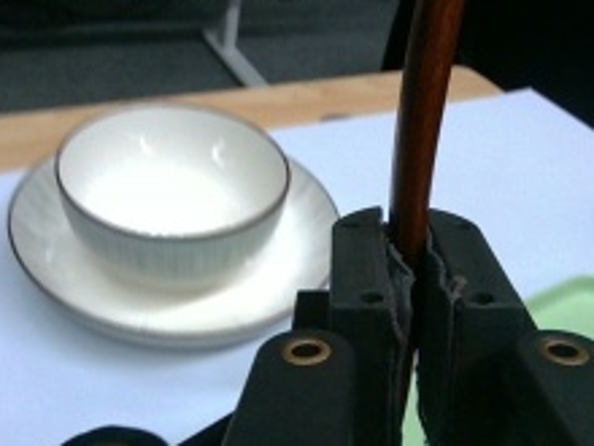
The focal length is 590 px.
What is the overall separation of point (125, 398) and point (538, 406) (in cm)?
25.1

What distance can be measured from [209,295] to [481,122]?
35.9cm

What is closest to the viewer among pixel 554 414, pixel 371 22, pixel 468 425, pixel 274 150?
pixel 554 414

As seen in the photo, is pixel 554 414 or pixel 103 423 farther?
pixel 103 423

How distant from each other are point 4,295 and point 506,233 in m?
0.333

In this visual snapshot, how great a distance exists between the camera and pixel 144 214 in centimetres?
31.5

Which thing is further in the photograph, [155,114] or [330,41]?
[330,41]

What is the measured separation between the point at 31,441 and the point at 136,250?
3.65 inches

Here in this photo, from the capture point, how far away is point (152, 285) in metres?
0.293

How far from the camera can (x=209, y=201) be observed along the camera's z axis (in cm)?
34.7

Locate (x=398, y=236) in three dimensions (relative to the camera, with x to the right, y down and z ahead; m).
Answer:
(0.017, 0.002, 0.096)

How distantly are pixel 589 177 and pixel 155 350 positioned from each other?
42.2cm

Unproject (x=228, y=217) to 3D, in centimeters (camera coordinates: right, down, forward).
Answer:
(-3.9, -0.3, 34.2)

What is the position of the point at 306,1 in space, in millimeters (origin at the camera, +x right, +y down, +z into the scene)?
(44, -915, 2456)

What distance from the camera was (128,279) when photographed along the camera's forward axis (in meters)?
0.294

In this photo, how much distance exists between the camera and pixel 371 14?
8.207 feet

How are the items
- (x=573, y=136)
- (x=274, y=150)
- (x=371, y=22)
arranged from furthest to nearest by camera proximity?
(x=371, y=22) > (x=573, y=136) > (x=274, y=150)

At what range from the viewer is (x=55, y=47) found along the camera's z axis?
177.1cm

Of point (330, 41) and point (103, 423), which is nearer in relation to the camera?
point (103, 423)

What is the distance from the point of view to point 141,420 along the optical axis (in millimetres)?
273

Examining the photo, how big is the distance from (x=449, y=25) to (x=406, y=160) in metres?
0.021

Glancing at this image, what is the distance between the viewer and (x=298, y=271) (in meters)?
0.342

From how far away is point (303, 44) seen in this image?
2.135 metres
